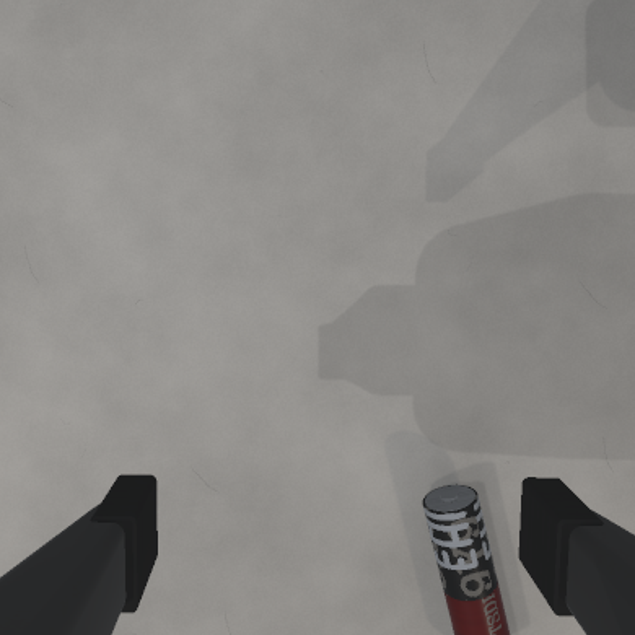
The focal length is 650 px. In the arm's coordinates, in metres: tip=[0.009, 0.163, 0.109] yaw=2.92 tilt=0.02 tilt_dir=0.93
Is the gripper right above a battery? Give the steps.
Battery: pixel (468, 577)
Spot straight below the gripper: (317, 357)
Offset right in the picture ≈ 0.056 m
Offset up in the picture ≈ -0.077 m
Picture right, in the arm's axes = (cos(yaw), sin(yaw)) = (cos(2.92), sin(2.92)) = (-0.976, 0.220)
Picture up, in the arm's axes = (-sin(yaw), cos(yaw)) = (-0.220, -0.976)
Move = offset right · picture right + offset up · picture up = 0.056 · (-0.976, 0.220) + (-0.077) · (-0.220, -0.976) = (-0.038, 0.087) m
New position = tip + move = (0.009, 0.163) + (-0.038, 0.087) = (-0.029, 0.250) m
Distance to move = √((-0.038)² + 0.087²) = 0.095 m
Lined up (within 0.02 m)? 0.095 ≥ 0.02, so no
